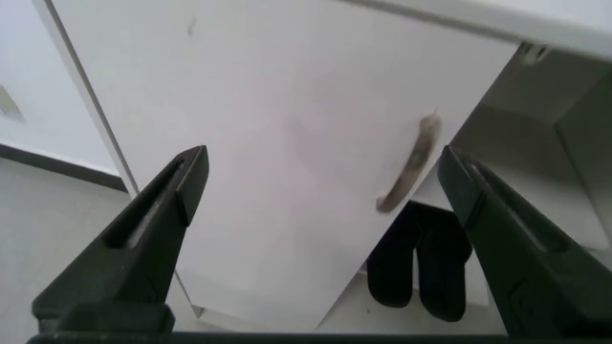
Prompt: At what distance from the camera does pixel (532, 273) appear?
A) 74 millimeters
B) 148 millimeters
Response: A)

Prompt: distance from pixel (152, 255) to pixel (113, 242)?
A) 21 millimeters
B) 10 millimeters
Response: B)

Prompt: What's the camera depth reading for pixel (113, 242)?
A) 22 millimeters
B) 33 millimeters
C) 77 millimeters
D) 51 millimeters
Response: C)

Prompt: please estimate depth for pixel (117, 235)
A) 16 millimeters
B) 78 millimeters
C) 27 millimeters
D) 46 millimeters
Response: B)

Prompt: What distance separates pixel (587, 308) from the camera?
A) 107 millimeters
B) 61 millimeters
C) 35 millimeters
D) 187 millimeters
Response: B)

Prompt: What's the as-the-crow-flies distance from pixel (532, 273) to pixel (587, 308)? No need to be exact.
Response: 13 millimeters

